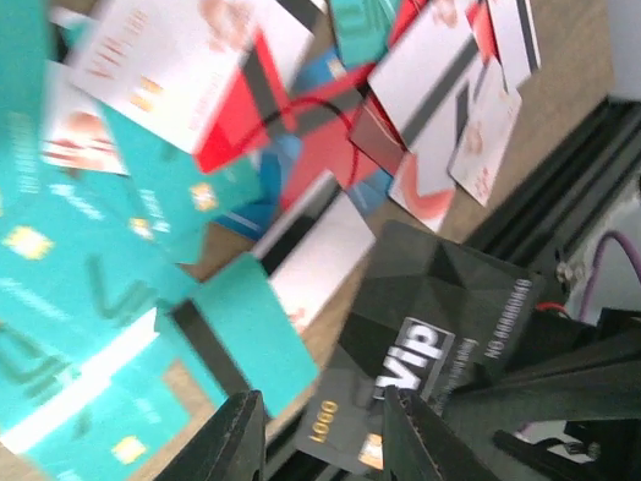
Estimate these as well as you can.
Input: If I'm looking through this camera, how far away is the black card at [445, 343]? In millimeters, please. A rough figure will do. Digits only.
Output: 154
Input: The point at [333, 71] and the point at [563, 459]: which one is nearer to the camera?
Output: point at [563, 459]
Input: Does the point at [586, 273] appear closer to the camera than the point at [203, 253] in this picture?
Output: no
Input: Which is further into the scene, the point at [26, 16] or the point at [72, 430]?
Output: point at [72, 430]
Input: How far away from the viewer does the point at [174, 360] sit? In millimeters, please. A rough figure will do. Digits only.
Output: 211
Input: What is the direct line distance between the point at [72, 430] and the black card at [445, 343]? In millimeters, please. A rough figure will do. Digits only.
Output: 149
